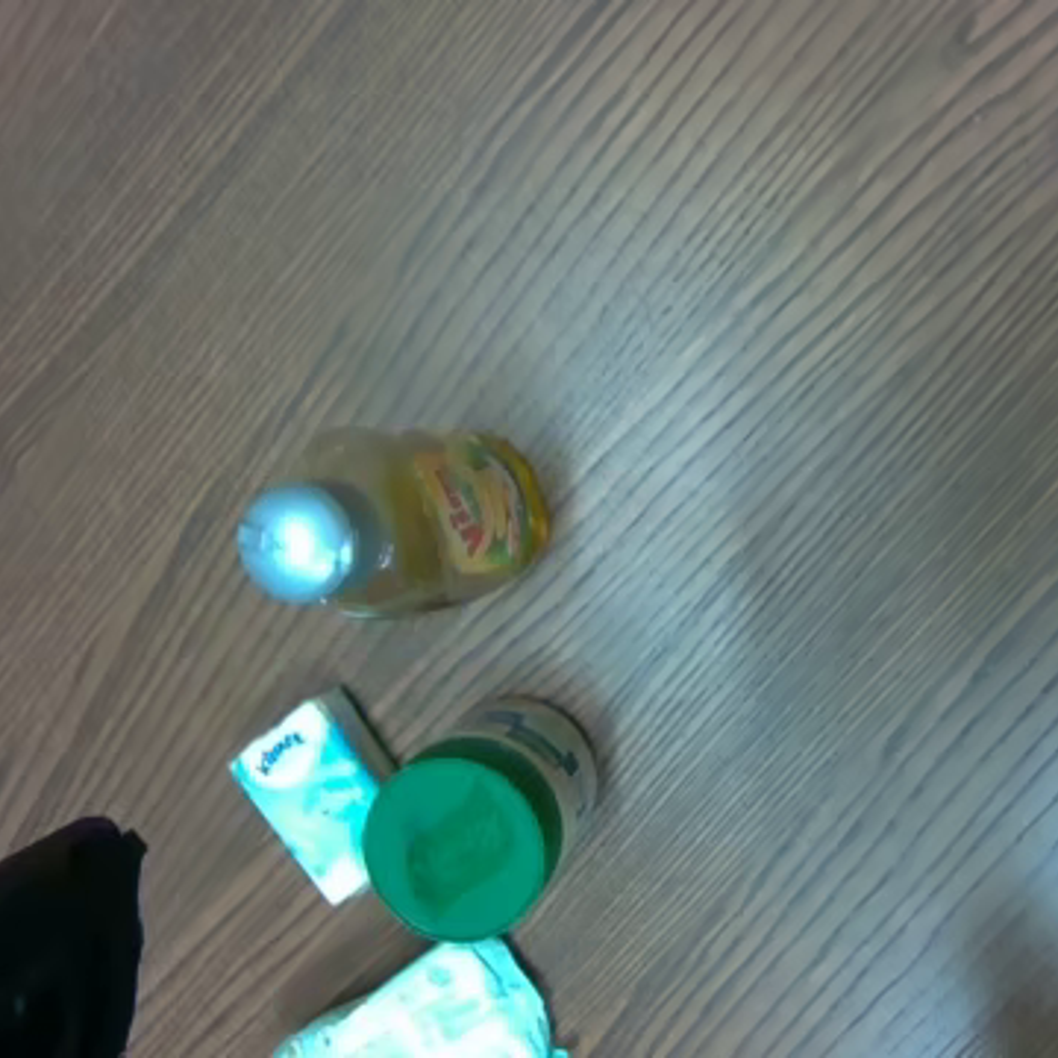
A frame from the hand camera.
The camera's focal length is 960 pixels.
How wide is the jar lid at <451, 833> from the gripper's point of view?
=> 6.5 cm.
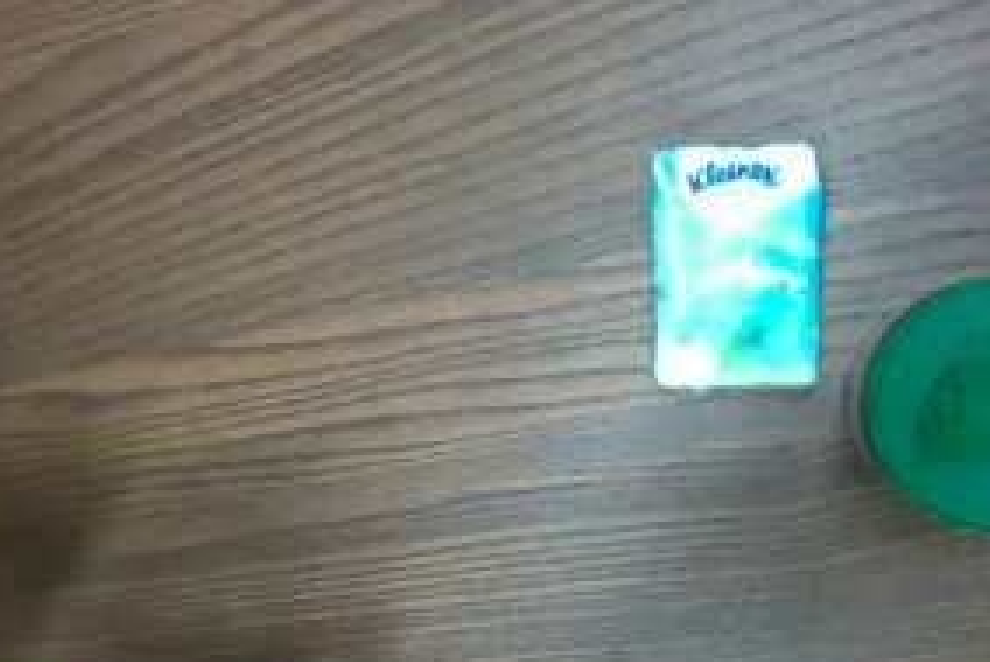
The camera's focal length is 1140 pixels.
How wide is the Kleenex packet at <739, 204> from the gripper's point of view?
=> 5.0 cm.
